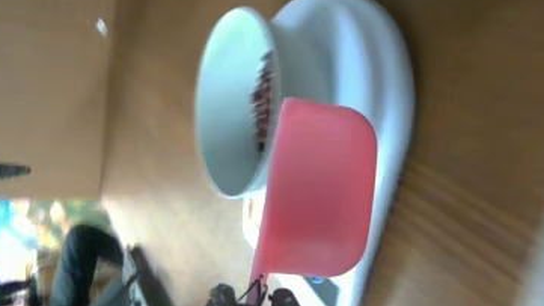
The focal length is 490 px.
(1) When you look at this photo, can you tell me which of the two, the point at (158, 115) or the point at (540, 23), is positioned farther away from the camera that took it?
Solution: the point at (158, 115)
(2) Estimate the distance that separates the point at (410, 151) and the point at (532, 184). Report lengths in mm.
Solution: about 78 mm
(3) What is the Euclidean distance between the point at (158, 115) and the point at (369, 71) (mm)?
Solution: about 525 mm
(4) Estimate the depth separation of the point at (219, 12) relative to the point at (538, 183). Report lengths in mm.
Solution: about 320 mm
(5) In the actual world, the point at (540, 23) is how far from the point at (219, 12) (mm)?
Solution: about 383 mm
